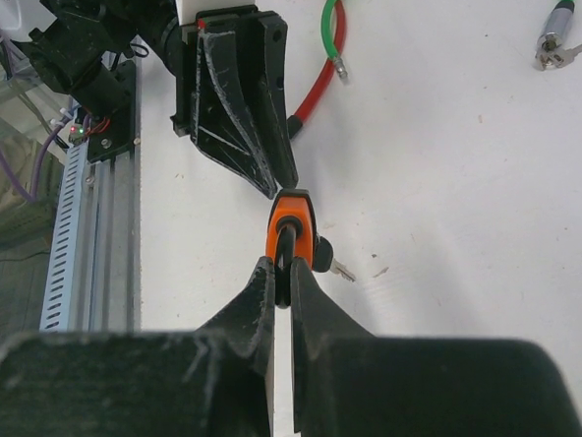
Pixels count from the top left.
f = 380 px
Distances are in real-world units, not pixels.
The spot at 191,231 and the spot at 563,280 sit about 33 centimetres from each other.
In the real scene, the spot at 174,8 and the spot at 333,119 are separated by 20 centimetres, point to point.
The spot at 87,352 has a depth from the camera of 3 centimetres.
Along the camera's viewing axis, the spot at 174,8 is 29 centimetres out.
